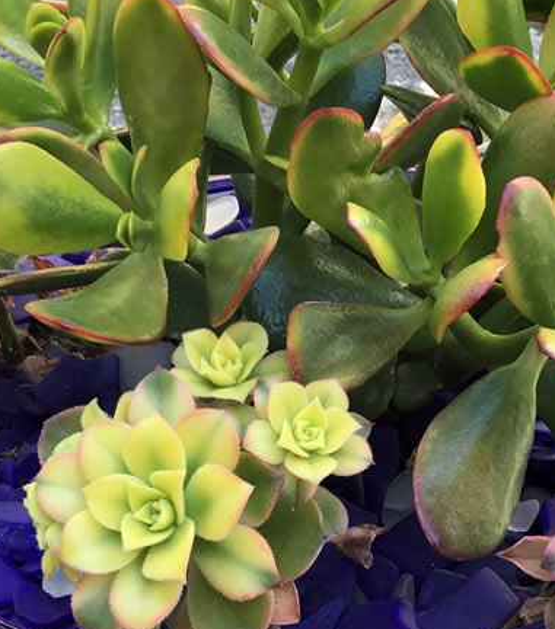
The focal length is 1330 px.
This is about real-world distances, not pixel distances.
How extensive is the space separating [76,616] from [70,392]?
238 mm

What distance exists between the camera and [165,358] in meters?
0.67

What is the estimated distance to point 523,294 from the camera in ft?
1.58

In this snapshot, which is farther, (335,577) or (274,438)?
(335,577)

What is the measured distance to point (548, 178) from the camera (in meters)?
0.52

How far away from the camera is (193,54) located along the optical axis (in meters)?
0.51

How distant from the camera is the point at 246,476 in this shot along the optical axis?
1.52 feet

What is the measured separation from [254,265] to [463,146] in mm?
87

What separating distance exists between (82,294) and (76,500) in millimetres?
93

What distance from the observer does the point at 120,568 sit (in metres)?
0.43

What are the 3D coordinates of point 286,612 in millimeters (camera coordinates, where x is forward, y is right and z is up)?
(461, 3, -105)

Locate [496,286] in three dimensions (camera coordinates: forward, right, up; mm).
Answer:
(577, 95, 12)

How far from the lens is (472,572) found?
0.56 m

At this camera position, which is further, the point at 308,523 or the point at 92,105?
the point at 92,105

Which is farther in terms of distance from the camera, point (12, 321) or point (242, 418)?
point (12, 321)

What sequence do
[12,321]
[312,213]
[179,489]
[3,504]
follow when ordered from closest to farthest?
[179,489]
[312,213]
[3,504]
[12,321]

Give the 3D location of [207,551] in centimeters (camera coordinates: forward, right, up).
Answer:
(44, -2, -8)

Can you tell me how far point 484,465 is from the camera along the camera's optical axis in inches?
19.4

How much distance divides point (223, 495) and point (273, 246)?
0.11 meters

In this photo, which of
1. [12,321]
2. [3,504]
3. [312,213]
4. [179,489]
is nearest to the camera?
[179,489]

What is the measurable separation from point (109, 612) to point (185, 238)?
142 millimetres

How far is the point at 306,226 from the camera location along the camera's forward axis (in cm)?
61

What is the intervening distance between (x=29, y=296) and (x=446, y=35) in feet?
0.98
